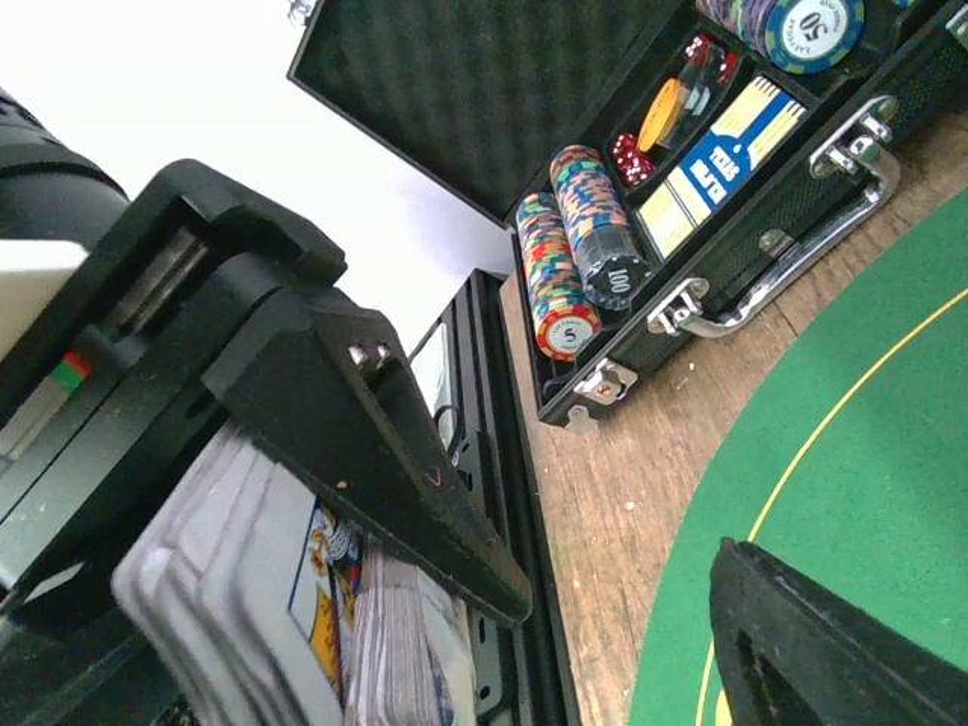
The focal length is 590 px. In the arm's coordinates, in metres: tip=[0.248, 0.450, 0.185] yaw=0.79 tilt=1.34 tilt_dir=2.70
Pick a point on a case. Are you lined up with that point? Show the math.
Case: pixel (475, 89)
Spot straight below the gripper: (490, 575)
Error right in the image ≈ -0.086 m
Error up in the image ≈ 0.403 m
Image right, in the arm's axes = (cos(yaw), sin(yaw)) = (cos(0.79), sin(0.79)) = (0.704, 0.710)
Image up, in the arm's axes = (-sin(yaw), cos(yaw)) = (-0.710, 0.704)
Move = error right * image right + error up * image up = -0.086 * (0.704, 0.710) + 0.403 * (-0.710, 0.704) = (-0.347, 0.223) m
New position = tip + move = (0.248, 0.450) + (-0.347, 0.223) = (-0.099, 0.673) m
Distance to move = sqrt((-0.347)^2 + 0.223^2) = 0.412 m
Lined up (within 0.02 m)? 0.412 >= 0.02, so no
